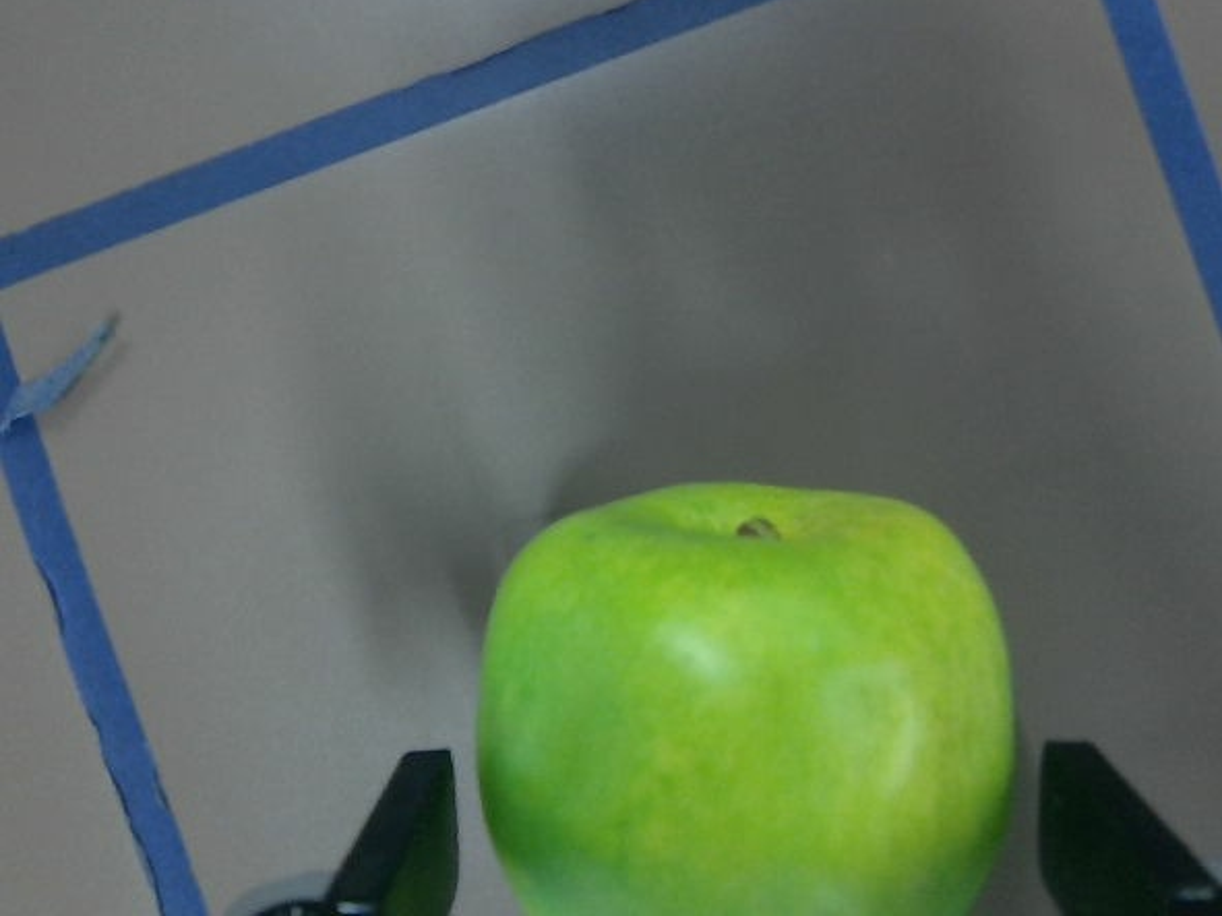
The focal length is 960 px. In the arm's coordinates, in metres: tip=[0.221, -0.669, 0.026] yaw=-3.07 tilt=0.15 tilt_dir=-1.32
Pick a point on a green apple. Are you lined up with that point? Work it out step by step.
Green apple: at (747, 714)
Spot straight below the gripper: (741, 767)
Error right in the image ≈ 0.000 m
Error up in the image ≈ 0.022 m
Image right, in the arm's axes = (cos(yaw), sin(yaw)) = (cos(-3.07), sin(-3.07)) = (-0.997, -0.072)
Image up, in the arm's axes = (-sin(yaw), cos(yaw)) = (0.072, -0.997)
Move = error right × image right + error up × image up = 0.000 × (-0.997, -0.072) + 0.022 × (0.072, -0.997) = (0.002, -0.022) m
Target = tip + move = (0.221, -0.669) + (0.002, -0.022) = (0.223, -0.691) m
Length of the move = √(0.002² + (-0.022)²) = 0.022 m
Lined up (within 0.02 m)? 0.022 ≥ 0.02, so no
